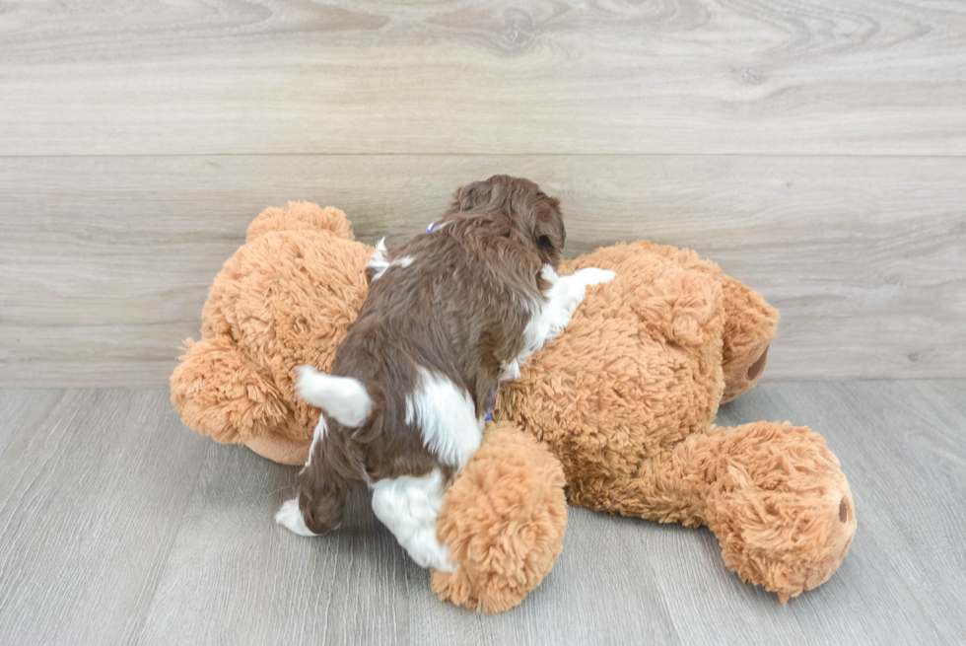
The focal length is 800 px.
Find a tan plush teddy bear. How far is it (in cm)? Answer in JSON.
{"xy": [561, 400], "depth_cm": 54.2}
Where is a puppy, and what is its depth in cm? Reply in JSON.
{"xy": [435, 359], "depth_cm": 48.4}
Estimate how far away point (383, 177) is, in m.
0.64
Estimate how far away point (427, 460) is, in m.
0.48
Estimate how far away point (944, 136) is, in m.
0.65
